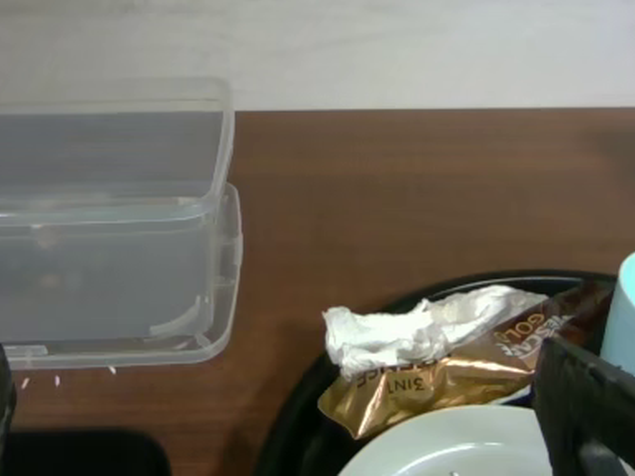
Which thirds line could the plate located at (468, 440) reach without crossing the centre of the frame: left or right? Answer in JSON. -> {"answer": "right"}
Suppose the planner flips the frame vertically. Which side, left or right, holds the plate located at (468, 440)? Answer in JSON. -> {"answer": "right"}
